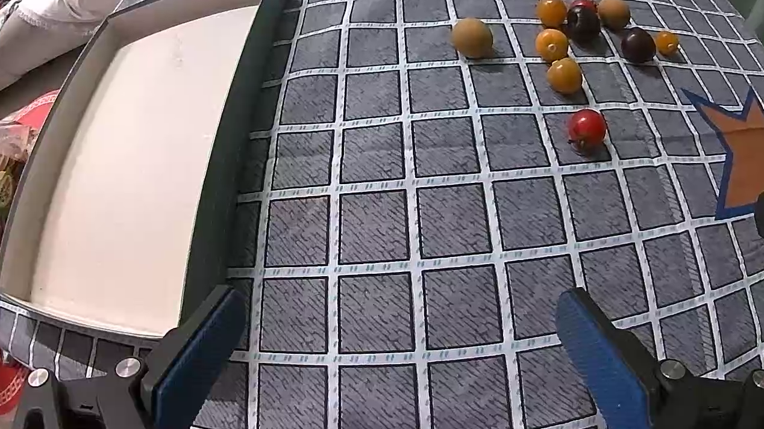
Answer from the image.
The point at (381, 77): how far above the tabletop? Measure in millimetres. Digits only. 0
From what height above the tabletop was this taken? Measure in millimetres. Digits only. 169
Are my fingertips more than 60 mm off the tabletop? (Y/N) N
